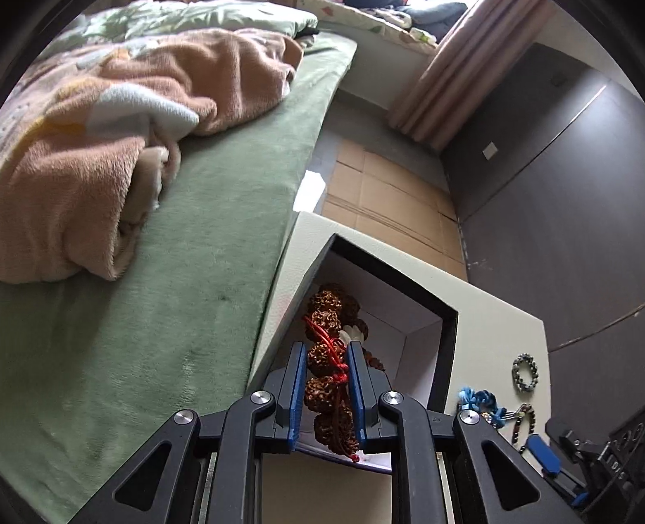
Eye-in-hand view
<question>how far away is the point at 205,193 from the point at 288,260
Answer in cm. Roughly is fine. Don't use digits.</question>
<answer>ten centimetres</answer>
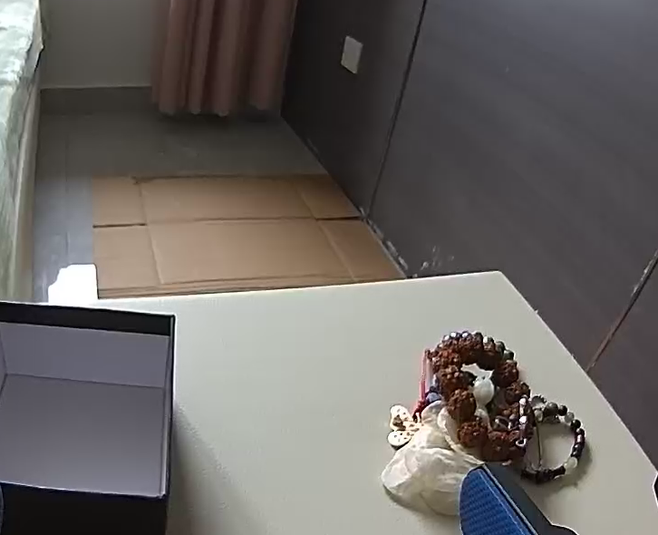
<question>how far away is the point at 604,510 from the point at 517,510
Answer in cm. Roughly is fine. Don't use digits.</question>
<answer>thirty centimetres</answer>
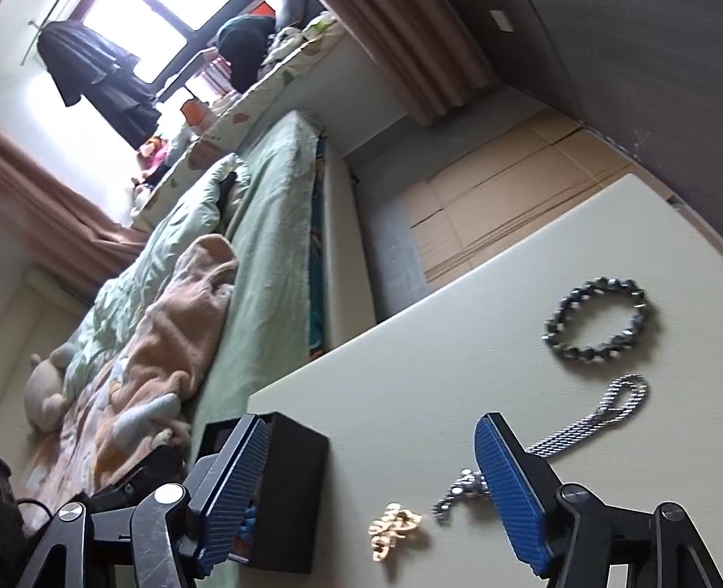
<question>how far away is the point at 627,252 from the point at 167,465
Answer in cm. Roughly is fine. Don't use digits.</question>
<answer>thirty-one centimetres</answer>
